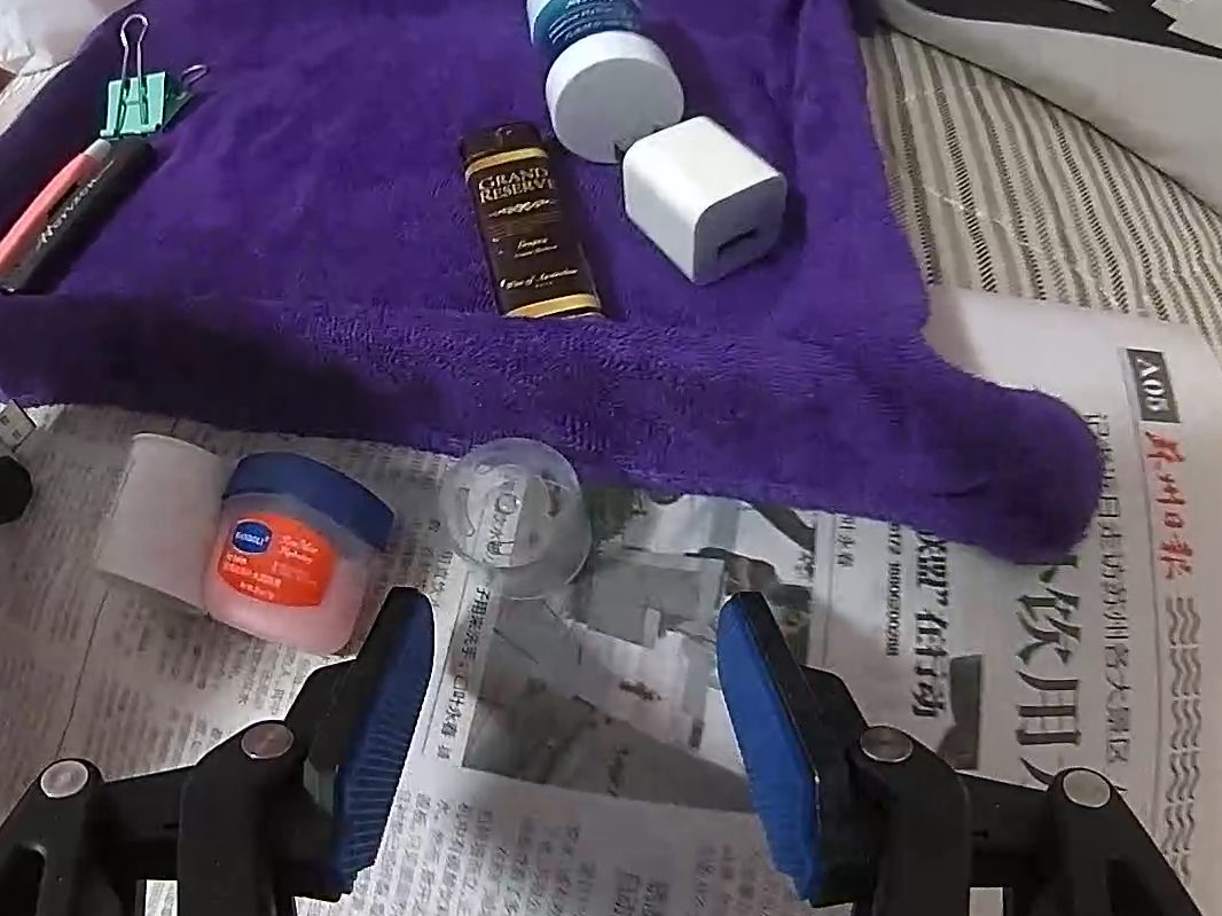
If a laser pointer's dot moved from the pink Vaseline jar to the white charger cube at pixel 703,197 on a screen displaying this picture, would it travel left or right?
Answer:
right
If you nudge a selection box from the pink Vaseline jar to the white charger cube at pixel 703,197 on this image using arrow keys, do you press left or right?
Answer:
right
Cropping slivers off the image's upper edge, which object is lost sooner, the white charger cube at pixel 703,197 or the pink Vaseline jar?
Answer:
the white charger cube
